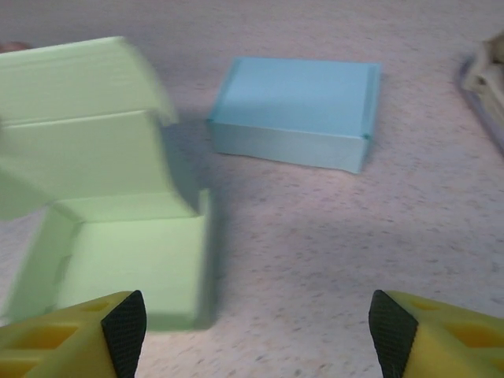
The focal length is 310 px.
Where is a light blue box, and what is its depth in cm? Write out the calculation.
Position in the image: (287, 110)
Opposite edges: (218, 97), (375, 119)
Apparent span = √((375 − 218)² + (119 − 97)²) = 159 px
Physical span ≈ 15.2 cm
Distance = focal length × physical span / apparent span = 310 × 15.2 / 159 = 29.6 cm
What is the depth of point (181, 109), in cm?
37.3
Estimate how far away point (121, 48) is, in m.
0.135
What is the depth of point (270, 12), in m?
0.455
